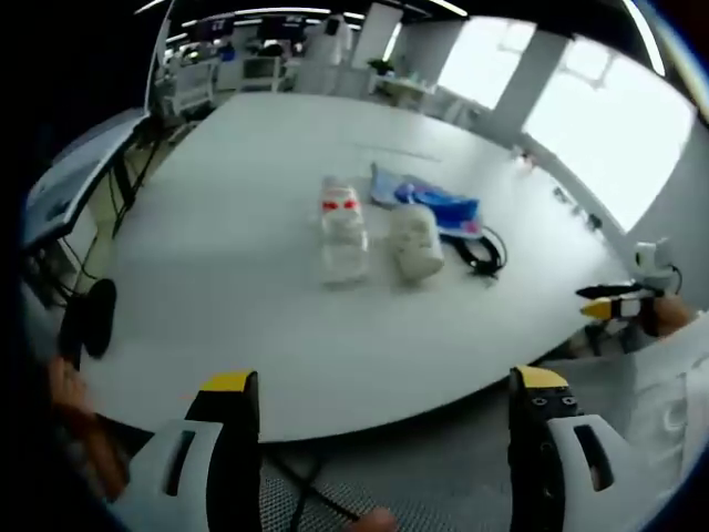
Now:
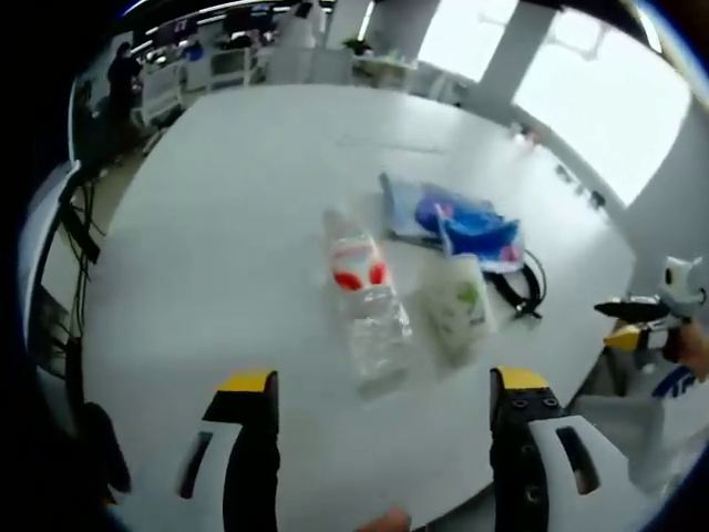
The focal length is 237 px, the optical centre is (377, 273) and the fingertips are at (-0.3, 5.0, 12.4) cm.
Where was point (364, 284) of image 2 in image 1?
[339, 207]
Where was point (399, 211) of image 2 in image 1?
[380, 186]
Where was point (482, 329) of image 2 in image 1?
[429, 252]
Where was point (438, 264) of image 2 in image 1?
[400, 211]
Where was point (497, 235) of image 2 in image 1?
[459, 209]
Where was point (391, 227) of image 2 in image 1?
[372, 195]
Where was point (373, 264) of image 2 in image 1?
[349, 199]
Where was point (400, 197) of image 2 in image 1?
[383, 179]
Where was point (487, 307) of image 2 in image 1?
[436, 241]
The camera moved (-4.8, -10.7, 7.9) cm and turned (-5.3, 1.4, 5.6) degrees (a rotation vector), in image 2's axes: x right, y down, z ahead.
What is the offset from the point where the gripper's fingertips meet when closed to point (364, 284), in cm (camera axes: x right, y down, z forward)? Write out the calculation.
Match in image 1: (339, 207)
Lens distortion: small
Without the rotation = (339, 207) rotated by (5.3, -1.4, -5.6) degrees = (324, 187)
Shift in y = 187 − 284 = -97 px
Pixels from centre = 187 − 273 = -86 px
Depth = (focal length × move down − pixels from centre × move ahead) / shift = (237 × (-10.7) − (-86) × 7.9) / (-97) = (-2535.9 − (-679.4)) / (-97) = -1856.5 / (-97) = 19.1 cm
Right of the camera = (x − centre x) × depth / focal length = (364 − 377) × 19.1 / 237 = -1.0 cm
Down from the camera = (y − centre y) × depth / focal length = (284 − 273) × 19.1 / 237 = 0.9 cm
Offset = (right, down, depth) − fingertips = (-1.0, 0.9, 19.1) − (-0.3, 5.0, 12.4) = (-0.7, -4.1, 6.7) cm
Would closing now pinch that exact spot? no
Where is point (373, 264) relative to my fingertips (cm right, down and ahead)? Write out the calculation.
Match in image 1: (349, 199)
Lens distortion: small
Without the rotation = (349, 199) rotated by (5.3, -1.4, -5.6) degrees = (334, 177)
Shift in y = 177 − 264 = -87 px
Pixels from centre = 177 − 273 = -96 px
Depth = (focal length × move down − pixels from centre × move ahead) / shift = (237 × (-10.7) − (-96) × 7.9) / (-87) = (-2535.9 − (-758.4)) / (-87) = -1777.5 / (-87) = 20.4 cm
Right of the camera = (x − centre x) × depth / focal length = (373 − 377) × 20.4 / 237 = -0.3 cm
Down from the camera = (y − centre y) × depth / focal length = (264 − 273) × 20.4 / 237 = -0.8 cm
Offset = (right, down, depth) − fingertips = (-0.3, -0.8, 20.4) − (-0.3, 5.0, 12.4) = (0.0, -5.8, 8.0) cm
Would closing now pinch that exact spot? no
